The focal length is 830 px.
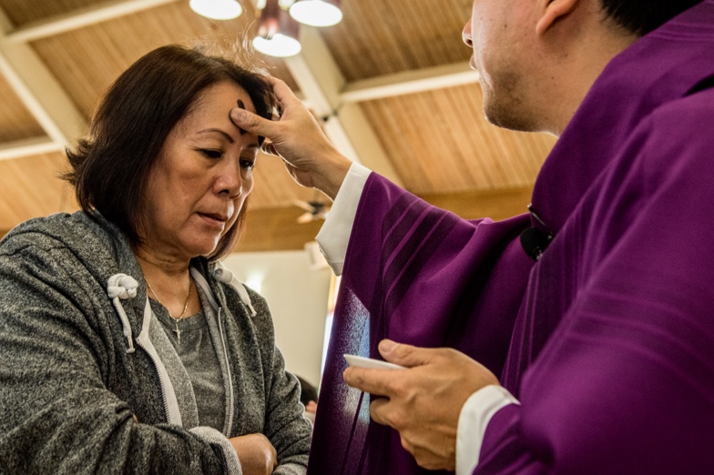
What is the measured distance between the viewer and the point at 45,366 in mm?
1311

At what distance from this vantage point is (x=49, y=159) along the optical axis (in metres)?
12.6

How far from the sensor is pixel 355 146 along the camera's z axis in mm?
9970

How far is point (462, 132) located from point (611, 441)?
9437 millimetres

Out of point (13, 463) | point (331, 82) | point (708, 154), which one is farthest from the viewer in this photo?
point (331, 82)

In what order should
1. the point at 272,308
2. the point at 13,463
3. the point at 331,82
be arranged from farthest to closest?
the point at 272,308, the point at 331,82, the point at 13,463

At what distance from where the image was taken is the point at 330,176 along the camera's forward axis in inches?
68.9

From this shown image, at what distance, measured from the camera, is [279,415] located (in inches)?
70.3

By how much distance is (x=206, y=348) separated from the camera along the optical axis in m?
1.69

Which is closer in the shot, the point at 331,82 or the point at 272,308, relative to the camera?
the point at 331,82

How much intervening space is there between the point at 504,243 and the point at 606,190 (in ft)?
2.20

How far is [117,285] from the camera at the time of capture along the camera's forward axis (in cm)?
152

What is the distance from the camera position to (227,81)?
71.9 inches

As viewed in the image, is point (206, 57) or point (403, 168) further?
point (403, 168)

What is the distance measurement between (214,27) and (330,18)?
450cm

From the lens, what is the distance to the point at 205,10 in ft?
18.2

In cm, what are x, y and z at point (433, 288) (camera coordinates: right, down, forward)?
(14, 9, 149)

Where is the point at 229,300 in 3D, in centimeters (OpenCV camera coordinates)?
(-29, 14, 186)

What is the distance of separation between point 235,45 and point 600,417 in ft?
4.97

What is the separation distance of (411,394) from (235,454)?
0.52 metres

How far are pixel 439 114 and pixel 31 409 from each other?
8.92 meters

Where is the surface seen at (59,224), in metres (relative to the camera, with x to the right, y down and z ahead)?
(-0.57, -0.03, 1.56)
